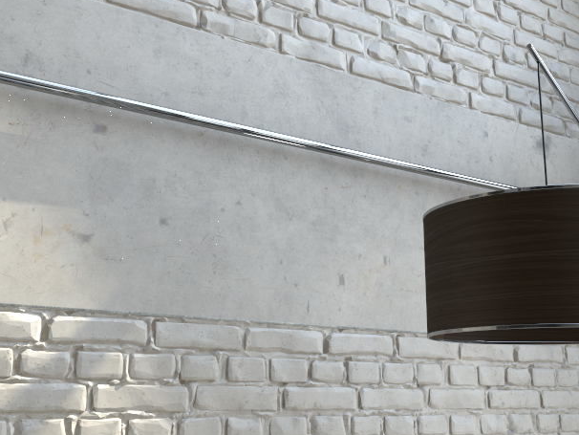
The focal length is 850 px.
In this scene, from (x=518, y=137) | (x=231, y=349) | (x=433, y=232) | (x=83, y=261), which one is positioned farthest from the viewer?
(x=518, y=137)

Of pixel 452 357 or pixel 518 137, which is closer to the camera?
pixel 452 357

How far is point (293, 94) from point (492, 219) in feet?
3.08

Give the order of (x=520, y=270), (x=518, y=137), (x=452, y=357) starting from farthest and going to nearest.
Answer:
(x=518, y=137) → (x=452, y=357) → (x=520, y=270)

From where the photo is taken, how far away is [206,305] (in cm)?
217

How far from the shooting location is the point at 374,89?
2.66m

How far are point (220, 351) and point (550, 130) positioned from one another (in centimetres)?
170

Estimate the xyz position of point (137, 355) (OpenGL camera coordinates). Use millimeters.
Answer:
(-365, -329, -2027)

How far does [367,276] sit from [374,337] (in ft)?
0.58

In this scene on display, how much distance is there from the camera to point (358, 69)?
104 inches

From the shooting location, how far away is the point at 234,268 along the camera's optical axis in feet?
7.33

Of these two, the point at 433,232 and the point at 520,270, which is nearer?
the point at 520,270

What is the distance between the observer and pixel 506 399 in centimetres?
280

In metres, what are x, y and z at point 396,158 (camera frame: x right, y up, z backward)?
(0.34, 0.19, -2.67)

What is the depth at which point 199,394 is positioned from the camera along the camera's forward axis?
2109 millimetres

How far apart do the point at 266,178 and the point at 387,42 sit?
722 mm

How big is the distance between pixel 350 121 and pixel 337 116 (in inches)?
2.0

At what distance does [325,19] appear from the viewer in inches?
102

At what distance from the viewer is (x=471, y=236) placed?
67.5 inches

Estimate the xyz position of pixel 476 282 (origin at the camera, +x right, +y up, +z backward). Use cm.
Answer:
(37, -13, -169)

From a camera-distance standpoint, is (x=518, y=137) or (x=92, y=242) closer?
(x=92, y=242)

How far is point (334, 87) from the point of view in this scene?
8.41 ft

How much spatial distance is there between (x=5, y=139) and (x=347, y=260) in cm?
104
